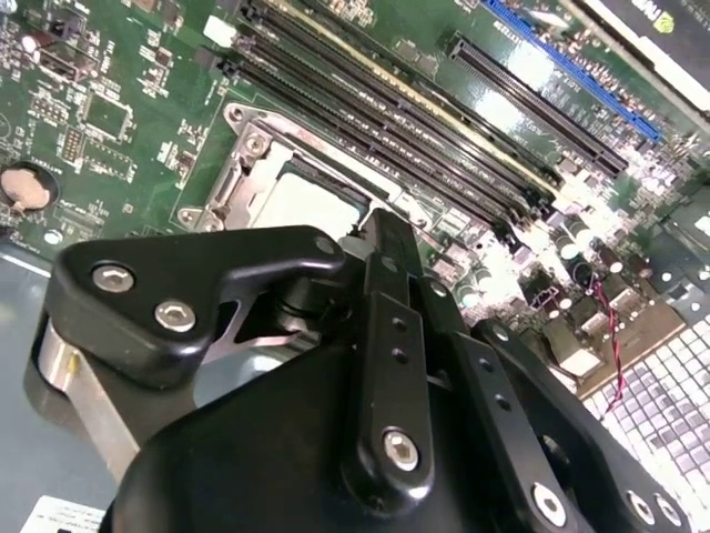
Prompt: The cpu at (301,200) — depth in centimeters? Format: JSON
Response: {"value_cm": 19.1}

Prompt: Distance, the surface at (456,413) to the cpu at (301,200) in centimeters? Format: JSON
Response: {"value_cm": 12.8}

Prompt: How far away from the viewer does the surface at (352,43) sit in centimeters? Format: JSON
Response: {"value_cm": 16.2}

